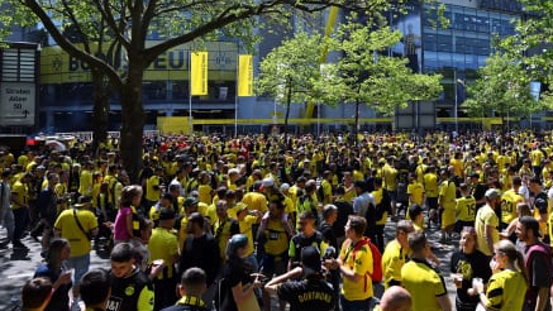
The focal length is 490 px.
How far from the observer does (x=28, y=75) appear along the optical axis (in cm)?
3283

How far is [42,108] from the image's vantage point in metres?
70.7

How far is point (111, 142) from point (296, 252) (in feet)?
84.0

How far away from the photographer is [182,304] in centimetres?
372

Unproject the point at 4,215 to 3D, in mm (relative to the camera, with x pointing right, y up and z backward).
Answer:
(-6360, -1414, -12584)

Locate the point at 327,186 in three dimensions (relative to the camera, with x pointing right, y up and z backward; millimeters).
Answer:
(1150, -681, -10859)

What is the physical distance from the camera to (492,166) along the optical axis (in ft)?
47.1

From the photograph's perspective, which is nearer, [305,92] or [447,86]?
[305,92]

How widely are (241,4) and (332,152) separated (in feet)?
28.6

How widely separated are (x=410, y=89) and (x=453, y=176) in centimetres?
2187

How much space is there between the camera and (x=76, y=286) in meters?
7.15

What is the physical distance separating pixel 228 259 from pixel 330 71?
2730 cm

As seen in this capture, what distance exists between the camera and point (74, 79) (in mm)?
66757

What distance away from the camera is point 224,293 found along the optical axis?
18.0 feet

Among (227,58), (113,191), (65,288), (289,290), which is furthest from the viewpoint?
(227,58)

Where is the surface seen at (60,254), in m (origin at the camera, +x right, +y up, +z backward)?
(-2.15, -1.00, -5.29)

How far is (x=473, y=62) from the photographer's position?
67534 mm

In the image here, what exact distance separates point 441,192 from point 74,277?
754 centimetres

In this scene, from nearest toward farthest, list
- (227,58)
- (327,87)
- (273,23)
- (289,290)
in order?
(289,290) < (273,23) < (327,87) < (227,58)

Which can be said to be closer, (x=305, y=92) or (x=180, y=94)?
(x=305, y=92)

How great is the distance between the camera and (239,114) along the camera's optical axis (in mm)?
60803

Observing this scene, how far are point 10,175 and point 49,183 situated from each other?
205 centimetres

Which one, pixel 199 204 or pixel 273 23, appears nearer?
pixel 199 204
